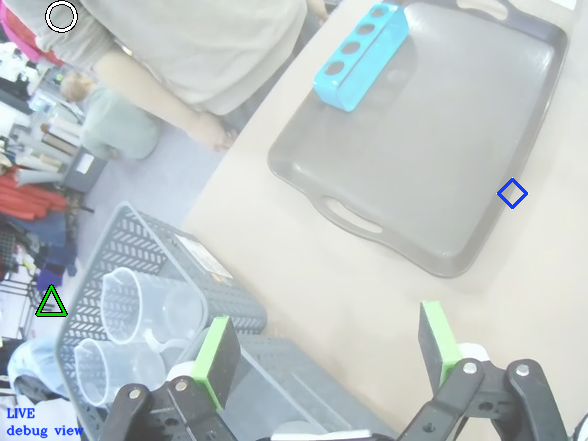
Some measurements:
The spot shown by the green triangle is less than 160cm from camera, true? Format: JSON {"estimate": false}
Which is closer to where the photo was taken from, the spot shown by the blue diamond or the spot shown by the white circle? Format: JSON {"estimate": "spot shown by the blue diamond"}
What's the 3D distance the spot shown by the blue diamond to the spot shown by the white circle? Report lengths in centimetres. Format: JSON {"estimate_cm": 67.0}
